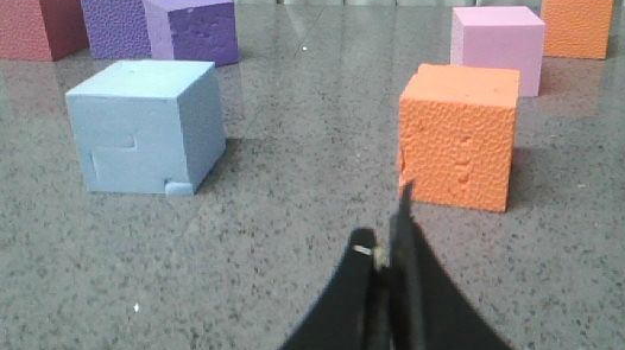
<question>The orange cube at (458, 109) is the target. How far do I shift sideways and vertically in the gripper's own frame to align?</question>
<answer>Right: 3.7 centimetres, down: 3.2 centimetres.</answer>
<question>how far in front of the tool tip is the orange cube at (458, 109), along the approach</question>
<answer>17.9 centimetres.</answer>
